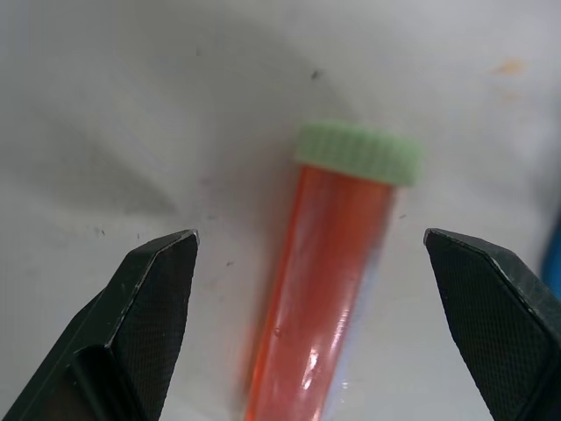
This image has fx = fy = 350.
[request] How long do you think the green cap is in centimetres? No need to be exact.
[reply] 4
